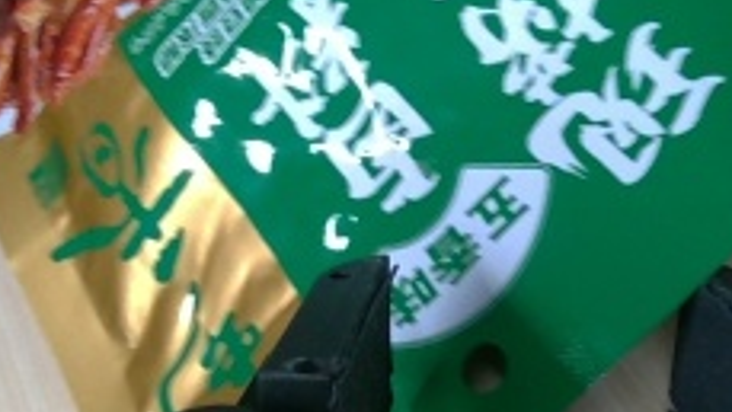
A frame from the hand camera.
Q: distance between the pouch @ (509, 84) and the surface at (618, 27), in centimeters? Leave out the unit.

2.0

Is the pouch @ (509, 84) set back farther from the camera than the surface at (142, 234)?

Nope

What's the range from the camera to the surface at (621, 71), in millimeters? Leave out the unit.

111

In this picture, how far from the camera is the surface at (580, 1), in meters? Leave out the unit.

0.119

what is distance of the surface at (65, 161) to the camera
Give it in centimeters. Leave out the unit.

18.1

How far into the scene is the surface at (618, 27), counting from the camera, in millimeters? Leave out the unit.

114

